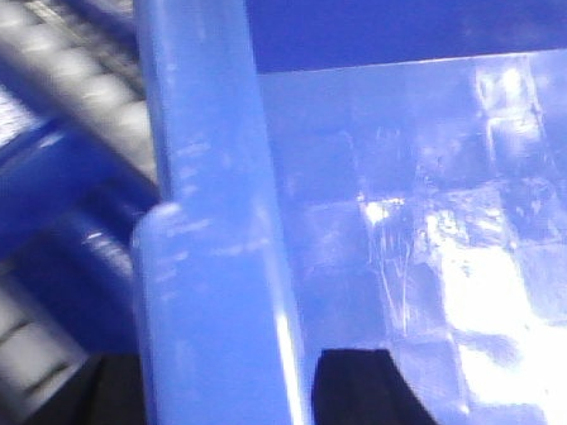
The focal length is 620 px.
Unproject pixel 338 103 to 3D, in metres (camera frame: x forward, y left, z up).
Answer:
(0.302, -0.026, 0.052)

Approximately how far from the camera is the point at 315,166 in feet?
0.962

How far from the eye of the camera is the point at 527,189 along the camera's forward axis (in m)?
0.304

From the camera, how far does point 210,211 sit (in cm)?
10.4

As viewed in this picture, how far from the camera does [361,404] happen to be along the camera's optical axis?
0.094m

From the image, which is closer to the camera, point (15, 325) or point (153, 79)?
point (153, 79)

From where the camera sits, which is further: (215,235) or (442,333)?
(442,333)

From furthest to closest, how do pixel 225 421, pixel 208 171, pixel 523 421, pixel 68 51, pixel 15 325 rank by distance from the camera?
pixel 68 51, pixel 15 325, pixel 523 421, pixel 208 171, pixel 225 421

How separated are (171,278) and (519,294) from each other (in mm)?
228

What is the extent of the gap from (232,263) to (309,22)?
194 millimetres

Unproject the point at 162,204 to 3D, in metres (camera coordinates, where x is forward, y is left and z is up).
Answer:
(0.106, 0.021, 0.001)

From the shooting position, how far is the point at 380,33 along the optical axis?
0.945 feet

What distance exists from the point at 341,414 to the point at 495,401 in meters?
0.205

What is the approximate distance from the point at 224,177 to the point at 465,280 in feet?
0.659

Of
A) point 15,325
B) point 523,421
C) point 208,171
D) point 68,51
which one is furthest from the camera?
point 68,51

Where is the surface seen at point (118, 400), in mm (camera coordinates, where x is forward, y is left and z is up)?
(95, 25, -29)

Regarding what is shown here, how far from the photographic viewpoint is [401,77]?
1.020 ft

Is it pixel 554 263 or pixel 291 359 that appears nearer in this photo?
pixel 291 359

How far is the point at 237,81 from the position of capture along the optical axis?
0.103 meters

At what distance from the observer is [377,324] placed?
0.895 feet

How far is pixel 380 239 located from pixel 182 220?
19.3 centimetres

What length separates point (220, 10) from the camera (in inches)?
4.15

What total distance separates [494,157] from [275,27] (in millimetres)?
121
